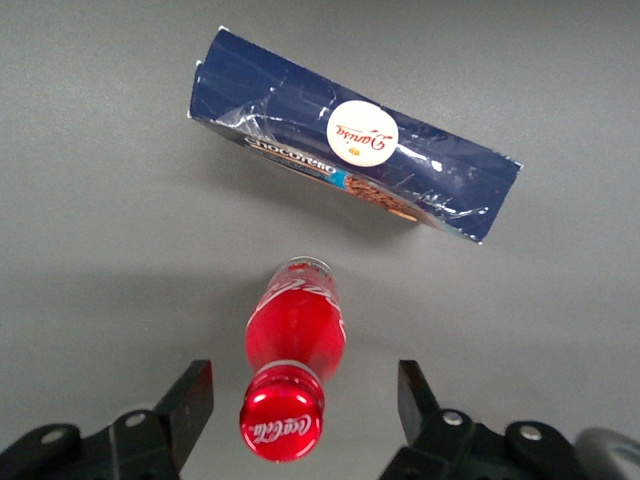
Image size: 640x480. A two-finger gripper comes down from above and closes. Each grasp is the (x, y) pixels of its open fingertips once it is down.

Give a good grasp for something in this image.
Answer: [[330, 193], [374, 90]]

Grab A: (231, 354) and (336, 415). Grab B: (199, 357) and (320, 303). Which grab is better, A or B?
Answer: A

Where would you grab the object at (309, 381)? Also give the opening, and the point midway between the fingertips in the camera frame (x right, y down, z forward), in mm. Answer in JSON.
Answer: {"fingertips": [[225, 360], [350, 380]], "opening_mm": 50, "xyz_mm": [-14, 52, 154]}

